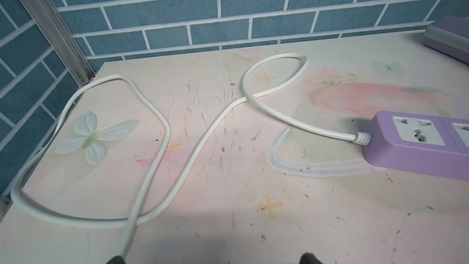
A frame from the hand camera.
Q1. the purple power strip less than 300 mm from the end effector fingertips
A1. Yes.

